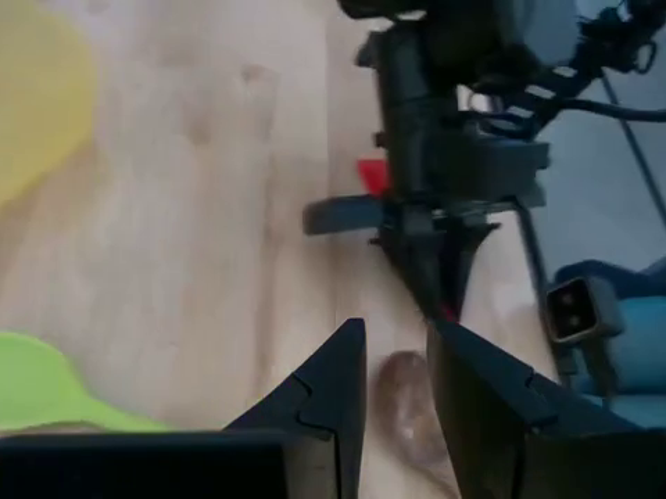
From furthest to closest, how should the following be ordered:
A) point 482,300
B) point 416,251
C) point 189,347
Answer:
point 482,300 → point 416,251 → point 189,347

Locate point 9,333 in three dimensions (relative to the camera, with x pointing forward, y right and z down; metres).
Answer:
(0.229, -0.162, 0.042)

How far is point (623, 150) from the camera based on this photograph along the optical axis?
1979 millimetres

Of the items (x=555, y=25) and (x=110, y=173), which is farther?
(x=110, y=173)

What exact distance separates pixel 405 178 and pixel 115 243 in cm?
18.1

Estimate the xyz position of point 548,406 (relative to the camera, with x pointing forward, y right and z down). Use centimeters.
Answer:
(6.2, 3.0, 2.2)

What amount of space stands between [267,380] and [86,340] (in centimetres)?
10.1

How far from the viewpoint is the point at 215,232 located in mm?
303

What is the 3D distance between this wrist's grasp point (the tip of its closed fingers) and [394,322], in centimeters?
20.9

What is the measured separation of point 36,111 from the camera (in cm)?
30.2

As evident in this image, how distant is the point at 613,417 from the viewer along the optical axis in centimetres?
5.9

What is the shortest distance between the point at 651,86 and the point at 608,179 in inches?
35.97

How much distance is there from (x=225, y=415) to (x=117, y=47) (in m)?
0.287

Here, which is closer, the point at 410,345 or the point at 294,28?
the point at 410,345

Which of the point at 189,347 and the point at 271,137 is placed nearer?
the point at 189,347

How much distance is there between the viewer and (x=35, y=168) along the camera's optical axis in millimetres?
281

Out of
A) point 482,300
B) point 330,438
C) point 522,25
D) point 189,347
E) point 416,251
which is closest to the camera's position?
point 330,438

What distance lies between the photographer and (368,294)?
1.040 feet

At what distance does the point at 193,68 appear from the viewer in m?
0.366

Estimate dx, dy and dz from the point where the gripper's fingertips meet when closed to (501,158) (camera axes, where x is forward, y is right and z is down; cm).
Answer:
(13.1, 7.7, -6.9)

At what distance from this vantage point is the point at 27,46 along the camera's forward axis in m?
0.300

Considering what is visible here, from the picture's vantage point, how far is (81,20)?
353 mm

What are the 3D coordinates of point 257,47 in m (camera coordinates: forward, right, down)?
(0.402, -0.067, -0.179)

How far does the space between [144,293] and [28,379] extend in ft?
0.234

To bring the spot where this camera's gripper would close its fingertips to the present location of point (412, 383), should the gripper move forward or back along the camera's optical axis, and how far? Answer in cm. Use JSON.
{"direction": "forward", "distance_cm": 16.3}

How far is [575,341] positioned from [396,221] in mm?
168

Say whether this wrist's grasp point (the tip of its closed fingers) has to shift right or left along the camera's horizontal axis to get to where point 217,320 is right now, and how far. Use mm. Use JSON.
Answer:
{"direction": "left", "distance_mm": 84}
